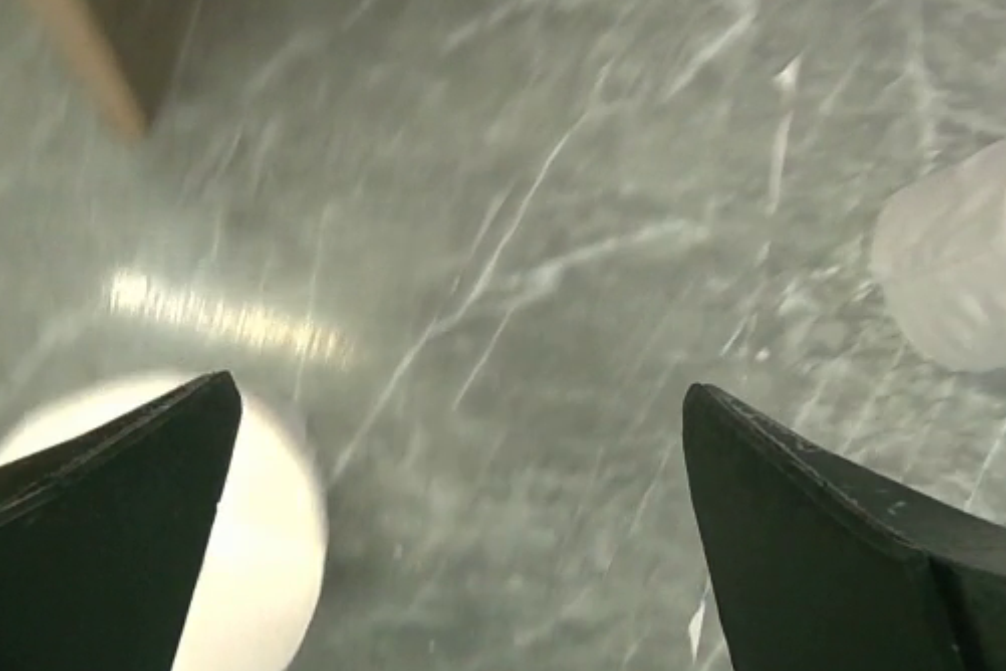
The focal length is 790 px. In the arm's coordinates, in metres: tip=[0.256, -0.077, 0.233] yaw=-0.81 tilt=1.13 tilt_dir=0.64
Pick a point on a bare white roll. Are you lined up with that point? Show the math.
Bare white roll: at (1000, 260)
Going straight down, the gripper lands at: (357, 451)
Gap right in the picture ~ 0.273 m
Gap up in the picture ~ 0.085 m
Picture right, in the arm's axes = (cos(yaw), sin(yaw)) = (cos(-0.81), sin(-0.81)) = (0.689, -0.724)
Picture up, in the arm's axes = (-sin(yaw), cos(yaw)) = (0.724, 0.689)
Move = gap right * picture right + gap up * picture up = 0.273 * (0.689, -0.724) + 0.085 * (0.724, 0.689) = (0.250, -0.139) m
Target = tip + move = (0.256, -0.077) + (0.250, -0.139) = (0.506, -0.216) m
Distance to move = sqrt(0.250**2 + (-0.139)**2) = 0.286 m
Lined up (within 0.02 m)? 0.286 >= 0.02, so no
